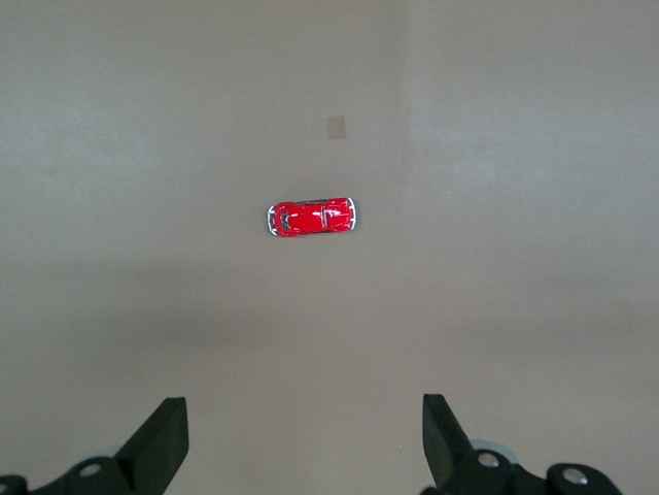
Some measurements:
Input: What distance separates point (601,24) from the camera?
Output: That's 530 mm.
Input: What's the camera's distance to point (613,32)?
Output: Around 532 mm.
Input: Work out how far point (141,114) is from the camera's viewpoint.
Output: Approximately 525 mm.
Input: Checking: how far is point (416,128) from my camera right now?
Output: Looks like 540 mm.
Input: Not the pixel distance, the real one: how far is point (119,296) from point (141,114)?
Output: Straight line: 250 mm.
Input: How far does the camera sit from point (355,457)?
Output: 602 mm.
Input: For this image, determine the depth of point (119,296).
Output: Point (119,296) sits about 556 mm away.
